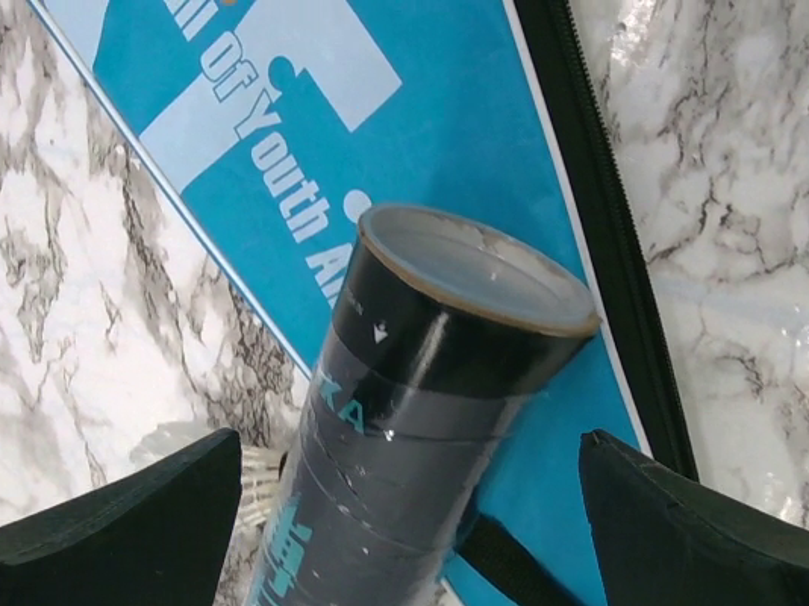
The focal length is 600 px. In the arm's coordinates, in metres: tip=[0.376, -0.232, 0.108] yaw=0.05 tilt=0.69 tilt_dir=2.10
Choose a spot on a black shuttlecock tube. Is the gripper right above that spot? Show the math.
Black shuttlecock tube: at (453, 324)
Going straight down, the gripper lands at: (415, 440)
Error right in the image: about 0.012 m
Error up in the image: about 0.031 m
Image right, in the arm's axes = (cos(yaw), sin(yaw)) = (cos(0.05), sin(0.05)) = (0.999, 0.050)
Image up, in the arm's axes = (-sin(yaw), cos(yaw)) = (-0.050, 0.999)
Move = error right * image right + error up * image up = 0.012 * (0.999, 0.050) + 0.031 * (-0.050, 0.999) = (0.010, 0.032) m
Target = tip + move = (0.376, -0.232) + (0.010, 0.032) = (0.386, -0.200) m
Length of the move = sqrt(0.010^2 + 0.032^2) = 0.034 m
Lined up (within 0.02 m)? 0.034 >= 0.02, so no
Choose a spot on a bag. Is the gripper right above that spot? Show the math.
Bag: at (274, 114)
Going straight down, the gripper lands at: (415, 440)
Error right in the image: about -0.082 m
Error up in the image: about 0.089 m
Image right, in the arm's axes = (cos(yaw), sin(yaw)) = (cos(0.05), sin(0.05)) = (0.999, 0.050)
Image up, in the arm's axes = (-sin(yaw), cos(yaw)) = (-0.050, 0.999)
Move = error right * image right + error up * image up = -0.082 * (0.999, 0.050) + 0.089 * (-0.050, 0.999) = (-0.086, 0.085) m
Target = tip + move = (0.376, -0.232) + (-0.086, 0.085) = (0.290, -0.147) m
Length of the move = sqrt((-0.086)^2 + 0.085^2) = 0.121 m
Lined up (within 0.02 m)? 0.121 >= 0.02, so no
